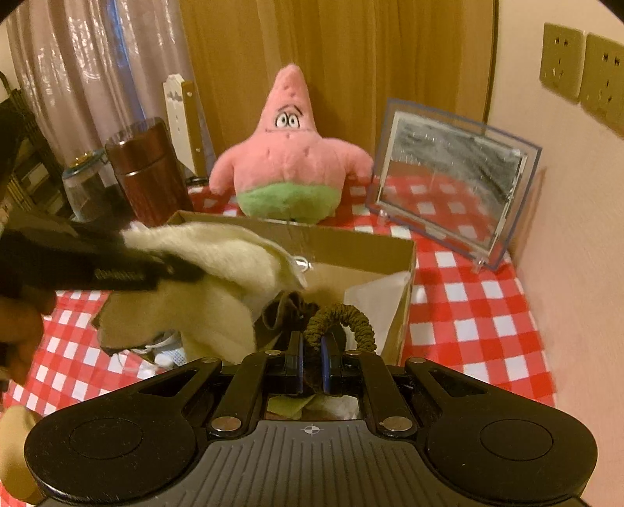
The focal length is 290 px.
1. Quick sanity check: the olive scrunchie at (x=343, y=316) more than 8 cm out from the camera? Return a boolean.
true
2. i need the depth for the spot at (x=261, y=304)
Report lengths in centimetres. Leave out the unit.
26.3
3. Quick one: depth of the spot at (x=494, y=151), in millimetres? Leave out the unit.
282
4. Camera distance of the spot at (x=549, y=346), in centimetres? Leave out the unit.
25.6
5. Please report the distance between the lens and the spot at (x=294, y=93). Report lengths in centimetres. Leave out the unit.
37.7
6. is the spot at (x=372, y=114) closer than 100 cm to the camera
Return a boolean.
true
